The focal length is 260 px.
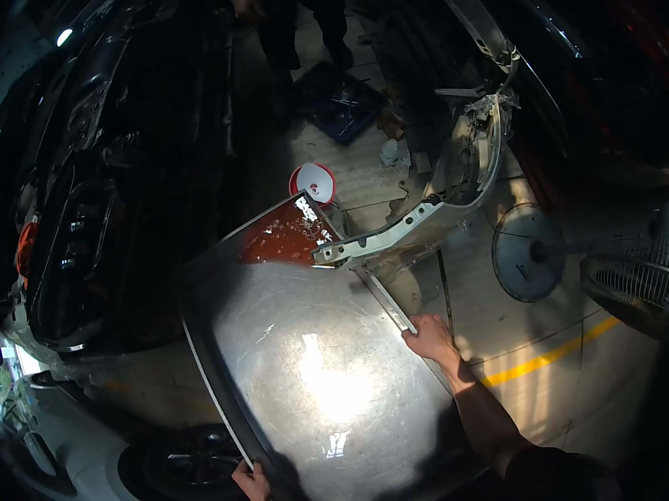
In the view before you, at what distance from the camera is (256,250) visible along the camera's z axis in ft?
2.338

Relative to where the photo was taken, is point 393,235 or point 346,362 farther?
point 346,362

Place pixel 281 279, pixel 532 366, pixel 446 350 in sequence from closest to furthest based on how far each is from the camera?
pixel 446 350 → pixel 281 279 → pixel 532 366

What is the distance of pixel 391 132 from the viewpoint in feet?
3.459

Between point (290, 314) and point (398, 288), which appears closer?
point (290, 314)

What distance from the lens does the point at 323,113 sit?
113.7cm

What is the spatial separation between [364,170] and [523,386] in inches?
53.84

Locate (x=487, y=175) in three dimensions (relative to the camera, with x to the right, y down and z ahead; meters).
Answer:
(0.360, -0.175, 0.513)

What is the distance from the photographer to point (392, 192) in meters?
1.094

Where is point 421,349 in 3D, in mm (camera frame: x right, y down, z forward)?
(156, 180, 421)

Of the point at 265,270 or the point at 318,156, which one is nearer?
the point at 265,270

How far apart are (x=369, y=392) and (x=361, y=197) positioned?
2.682 ft

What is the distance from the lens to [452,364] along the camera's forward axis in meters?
0.373

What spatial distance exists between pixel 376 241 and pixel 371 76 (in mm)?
1108

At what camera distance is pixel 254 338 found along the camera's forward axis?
0.615m

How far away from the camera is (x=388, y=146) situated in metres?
1.092

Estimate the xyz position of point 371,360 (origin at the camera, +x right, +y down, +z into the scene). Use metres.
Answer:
(0.083, 0.253, 0.549)

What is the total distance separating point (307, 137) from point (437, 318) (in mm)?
1044

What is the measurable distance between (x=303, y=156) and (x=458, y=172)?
737 millimetres

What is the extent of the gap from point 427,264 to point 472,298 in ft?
0.871

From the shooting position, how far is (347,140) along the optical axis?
1118 millimetres

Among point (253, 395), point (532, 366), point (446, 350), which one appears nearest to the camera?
point (446, 350)

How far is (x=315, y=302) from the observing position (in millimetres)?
640
